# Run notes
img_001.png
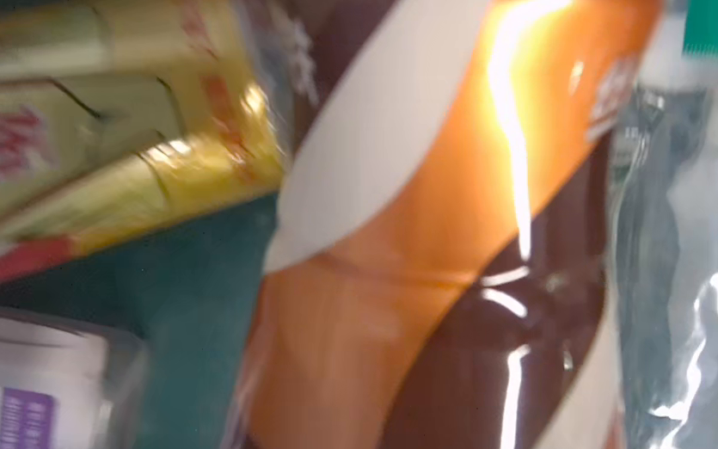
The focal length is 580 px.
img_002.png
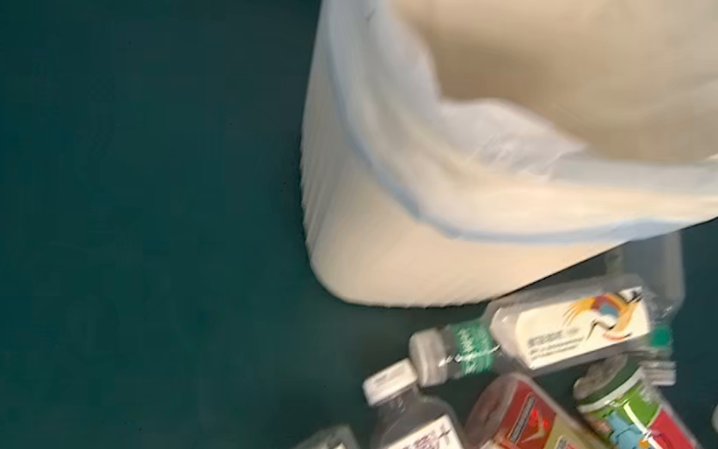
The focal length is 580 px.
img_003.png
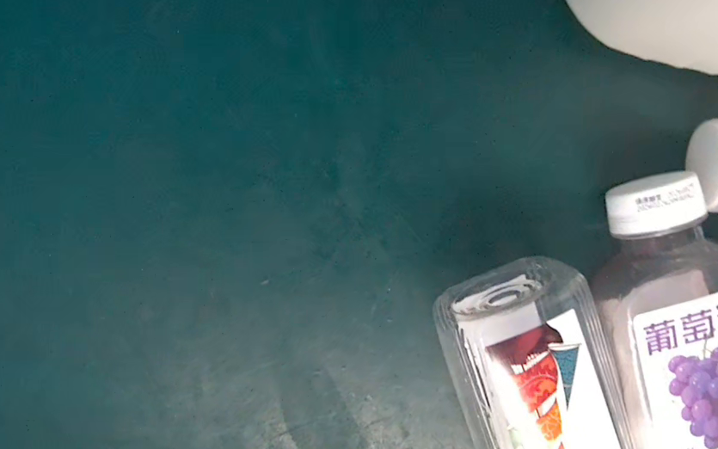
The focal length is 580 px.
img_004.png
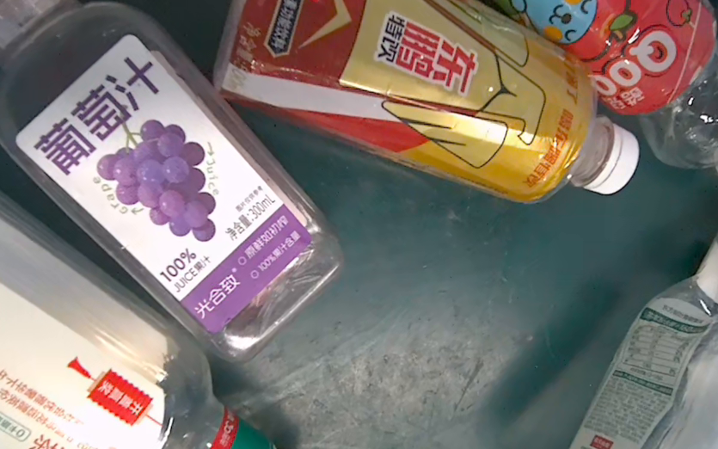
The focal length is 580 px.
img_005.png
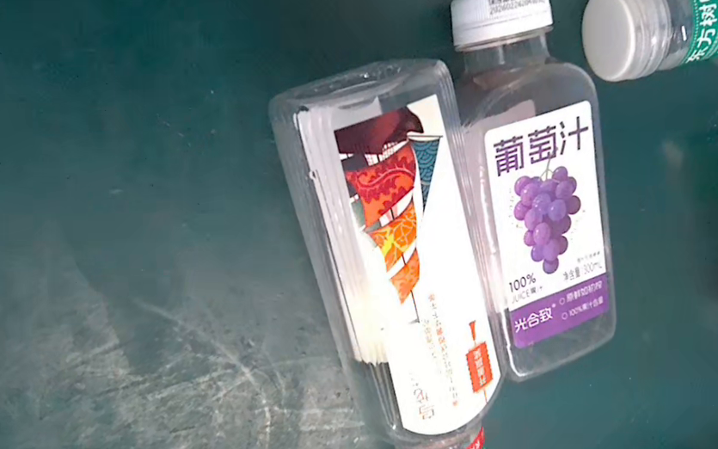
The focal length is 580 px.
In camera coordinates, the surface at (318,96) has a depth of 0.183 m.
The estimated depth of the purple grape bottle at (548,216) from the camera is 0.241 m.
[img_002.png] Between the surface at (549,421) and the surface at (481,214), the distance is 0.244 m.
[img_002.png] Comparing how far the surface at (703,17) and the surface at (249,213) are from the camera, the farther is the surface at (249,213).
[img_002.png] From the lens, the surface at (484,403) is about 0.453 m away.
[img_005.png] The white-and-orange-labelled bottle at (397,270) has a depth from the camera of 0.196 m.
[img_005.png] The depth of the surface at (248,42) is 0.228 m.
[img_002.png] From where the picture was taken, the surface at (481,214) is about 0.246 m away.
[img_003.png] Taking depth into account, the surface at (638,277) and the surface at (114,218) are 0.233 m apart.
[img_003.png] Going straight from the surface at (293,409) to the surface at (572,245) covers 0.152 m.
